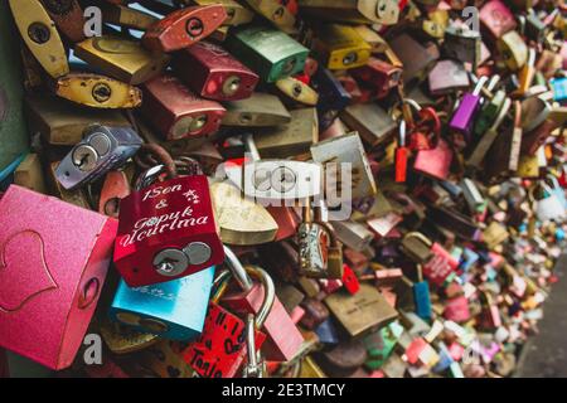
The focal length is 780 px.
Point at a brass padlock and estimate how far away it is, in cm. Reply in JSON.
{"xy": [66, 119], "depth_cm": 37.2}
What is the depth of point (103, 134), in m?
0.355
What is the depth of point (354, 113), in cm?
52.1
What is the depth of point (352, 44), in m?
0.484
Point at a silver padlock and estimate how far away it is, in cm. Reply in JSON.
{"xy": [97, 155], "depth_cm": 35.3}
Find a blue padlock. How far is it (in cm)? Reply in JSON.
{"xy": [165, 306], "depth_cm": 35.5}
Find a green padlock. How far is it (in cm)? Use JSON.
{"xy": [267, 52], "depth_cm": 42.6}
